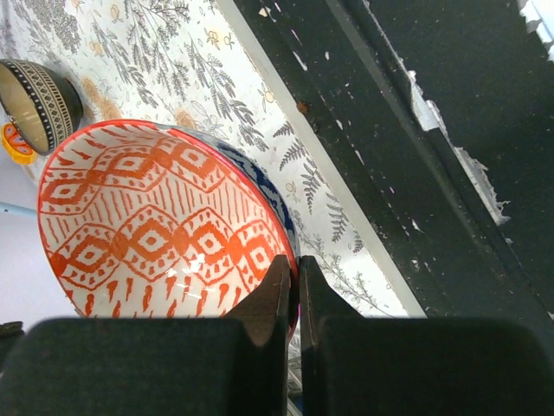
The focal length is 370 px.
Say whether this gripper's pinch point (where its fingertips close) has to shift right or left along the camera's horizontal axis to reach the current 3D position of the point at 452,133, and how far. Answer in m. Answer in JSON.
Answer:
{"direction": "right", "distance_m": 0.087}

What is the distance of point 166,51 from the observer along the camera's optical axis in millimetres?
329

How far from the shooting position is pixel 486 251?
21.6cm

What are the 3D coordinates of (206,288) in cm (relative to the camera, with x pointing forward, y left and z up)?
(19.2, 3.5, -4.1)

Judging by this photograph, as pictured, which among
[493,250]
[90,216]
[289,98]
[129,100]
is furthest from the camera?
[129,100]

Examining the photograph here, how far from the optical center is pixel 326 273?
0.324 m

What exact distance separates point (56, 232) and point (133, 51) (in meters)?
0.252

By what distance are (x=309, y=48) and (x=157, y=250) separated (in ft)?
0.499

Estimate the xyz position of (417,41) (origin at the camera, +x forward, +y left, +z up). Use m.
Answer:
(0.187, -0.073, 0.086)

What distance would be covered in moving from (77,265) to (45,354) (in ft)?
0.526

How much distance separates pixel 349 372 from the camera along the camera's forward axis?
33 millimetres

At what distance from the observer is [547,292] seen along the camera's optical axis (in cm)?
20.1

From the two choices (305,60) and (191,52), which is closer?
(305,60)

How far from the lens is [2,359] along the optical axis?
0.140 meters

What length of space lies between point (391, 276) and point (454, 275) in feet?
0.169

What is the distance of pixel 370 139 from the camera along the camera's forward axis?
23.6 centimetres

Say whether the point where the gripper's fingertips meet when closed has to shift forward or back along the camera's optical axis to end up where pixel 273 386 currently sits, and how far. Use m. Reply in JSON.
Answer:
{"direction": "back", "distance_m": 0.093}

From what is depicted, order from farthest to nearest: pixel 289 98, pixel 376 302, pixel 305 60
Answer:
1. pixel 376 302
2. pixel 289 98
3. pixel 305 60

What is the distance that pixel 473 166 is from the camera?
197mm

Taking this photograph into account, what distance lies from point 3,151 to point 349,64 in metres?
0.845

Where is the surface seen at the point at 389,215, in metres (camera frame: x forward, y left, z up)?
(0.255, -0.079, -0.005)

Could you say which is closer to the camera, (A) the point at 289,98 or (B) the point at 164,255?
(B) the point at 164,255

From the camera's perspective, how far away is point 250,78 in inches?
11.04

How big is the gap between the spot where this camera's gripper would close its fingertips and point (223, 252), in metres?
0.056

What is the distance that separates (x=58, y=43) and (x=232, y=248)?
16.06 inches

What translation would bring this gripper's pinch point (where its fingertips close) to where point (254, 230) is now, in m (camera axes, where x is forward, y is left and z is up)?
(0.030, 0.019, 0.010)
